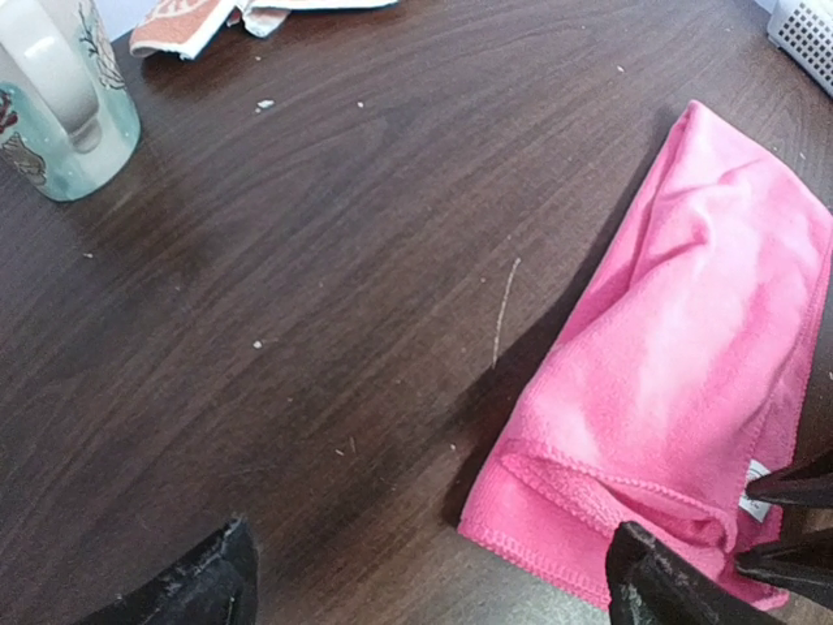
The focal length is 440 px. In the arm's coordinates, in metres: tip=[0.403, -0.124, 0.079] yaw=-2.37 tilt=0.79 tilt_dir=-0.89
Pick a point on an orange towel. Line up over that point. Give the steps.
Orange towel: pixel (195, 20)
Spot straight below the gripper: (415, 526)
Offset right in the picture: about -0.146 m
Offset up in the picture: about 0.266 m
Picture right, in the arm's axes = (cos(yaw), sin(yaw)) = (cos(-2.37), sin(-2.37)) = (-0.717, -0.697)
Picture up, in the arm's axes = (-sin(yaw), cos(yaw)) = (0.697, -0.717)
Move = offset right * picture right + offset up * picture up = -0.146 * (-0.717, -0.697) + 0.266 * (0.697, -0.717) = (0.290, -0.089) m
New position = tip + move = (0.403, -0.124) + (0.290, -0.089) = (0.693, -0.213) m
Distance to move = sqrt(0.290^2 + (-0.089)^2) = 0.303 m
Lined up to begin with (within 0.02 m)? 0.303 >= 0.02, so no
